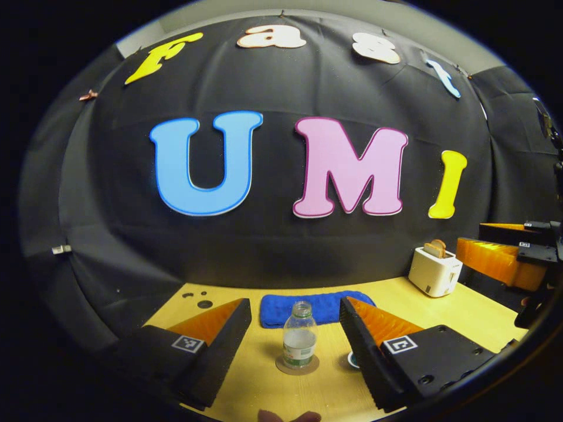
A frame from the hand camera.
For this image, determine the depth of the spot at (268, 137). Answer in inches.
18 inches, roughly.
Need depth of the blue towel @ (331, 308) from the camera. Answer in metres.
Around 0.50 metres.
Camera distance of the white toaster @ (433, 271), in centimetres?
It's 46 centimetres away.
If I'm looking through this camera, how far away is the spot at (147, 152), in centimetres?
That's 43 centimetres.
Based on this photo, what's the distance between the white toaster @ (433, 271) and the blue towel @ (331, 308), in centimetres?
Estimated: 39 centimetres.
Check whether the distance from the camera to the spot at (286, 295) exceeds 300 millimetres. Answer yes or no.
Yes
